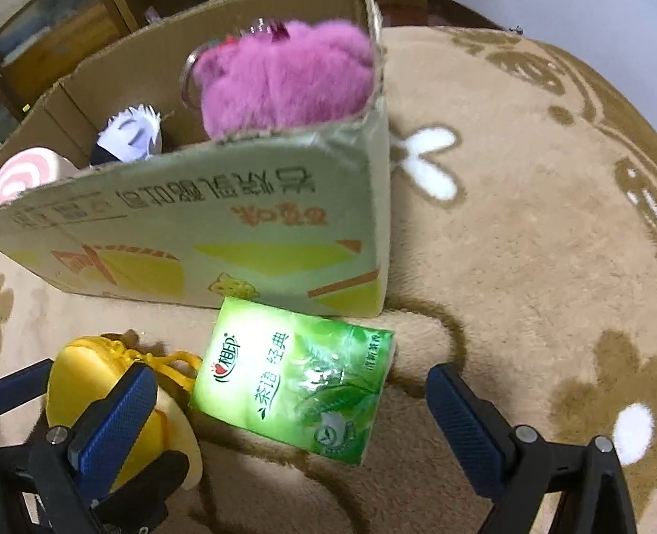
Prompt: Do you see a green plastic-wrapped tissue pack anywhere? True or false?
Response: True

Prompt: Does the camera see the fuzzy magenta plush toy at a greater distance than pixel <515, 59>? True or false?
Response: False

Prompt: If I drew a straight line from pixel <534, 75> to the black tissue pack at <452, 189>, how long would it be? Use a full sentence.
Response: I can't tell, because I don't see any black tissue pack.

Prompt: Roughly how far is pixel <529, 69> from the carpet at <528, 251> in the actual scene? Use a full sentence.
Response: The estimated distance from the carpet at <528, 251> to pixel <529, 69> is 23.5 cm.

